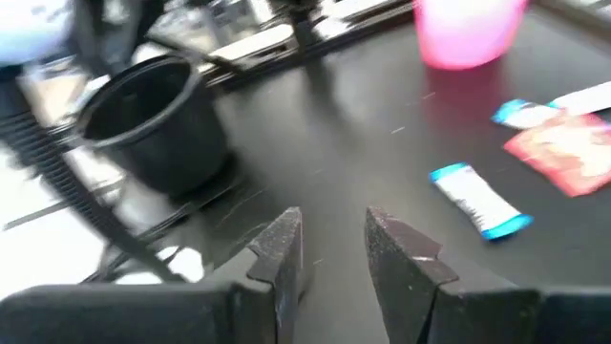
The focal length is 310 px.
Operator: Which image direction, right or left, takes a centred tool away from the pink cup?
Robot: left
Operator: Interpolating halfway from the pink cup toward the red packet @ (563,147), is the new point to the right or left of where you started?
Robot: right
